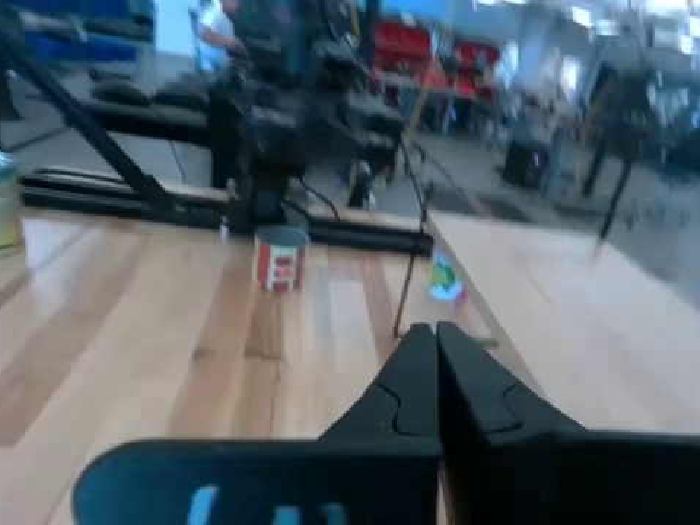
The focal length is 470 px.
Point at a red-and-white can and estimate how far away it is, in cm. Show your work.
Pixel: (282, 241)
Edges: (277, 291), (283, 227)
Size in pixels = sqrt((283 - 277)^2 + (291 - 227)^2) = 64 px
Physical size: about 7.9 cm
Depth = focal length * physical size / size in pixels = 470 * 7.9 / 64 = 58.0 cm
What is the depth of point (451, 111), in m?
4.541
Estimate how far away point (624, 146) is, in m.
4.471
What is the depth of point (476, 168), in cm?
465.3
